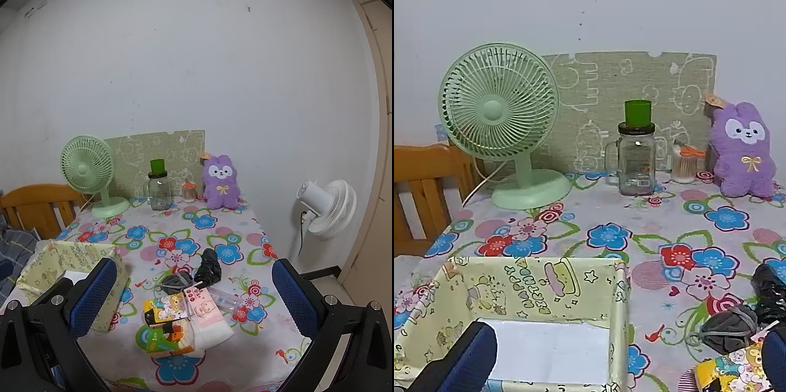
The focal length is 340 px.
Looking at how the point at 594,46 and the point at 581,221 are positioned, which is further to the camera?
the point at 594,46

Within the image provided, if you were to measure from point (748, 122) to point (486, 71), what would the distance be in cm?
53.9

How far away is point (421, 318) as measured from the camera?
27.8 centimetres

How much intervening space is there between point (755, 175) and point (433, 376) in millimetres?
677

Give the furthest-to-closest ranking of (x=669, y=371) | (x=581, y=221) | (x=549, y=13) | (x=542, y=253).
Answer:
(x=549, y=13)
(x=581, y=221)
(x=542, y=253)
(x=669, y=371)

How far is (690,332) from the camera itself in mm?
351

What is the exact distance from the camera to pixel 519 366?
0.318 m

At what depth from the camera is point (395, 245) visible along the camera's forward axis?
941 millimetres

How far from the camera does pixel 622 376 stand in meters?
0.209

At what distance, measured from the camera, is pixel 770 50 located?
0.651 metres

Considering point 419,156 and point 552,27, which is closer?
point 552,27

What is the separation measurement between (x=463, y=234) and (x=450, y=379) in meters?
0.552

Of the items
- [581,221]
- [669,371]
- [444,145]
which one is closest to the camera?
[669,371]

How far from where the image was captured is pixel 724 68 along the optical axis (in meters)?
0.688

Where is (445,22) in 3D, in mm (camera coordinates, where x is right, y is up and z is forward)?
(-359, 427, 687)

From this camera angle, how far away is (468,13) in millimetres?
677

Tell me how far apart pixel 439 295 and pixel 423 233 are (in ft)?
2.307

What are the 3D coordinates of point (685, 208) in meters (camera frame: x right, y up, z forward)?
(0.182, -0.022, 0.624)

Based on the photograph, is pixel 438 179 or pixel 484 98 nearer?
pixel 484 98

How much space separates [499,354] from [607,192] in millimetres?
437

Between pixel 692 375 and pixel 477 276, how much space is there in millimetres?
254

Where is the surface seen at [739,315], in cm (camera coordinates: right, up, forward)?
(16.0, -12.8, 32.2)

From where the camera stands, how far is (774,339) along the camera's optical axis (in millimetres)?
91
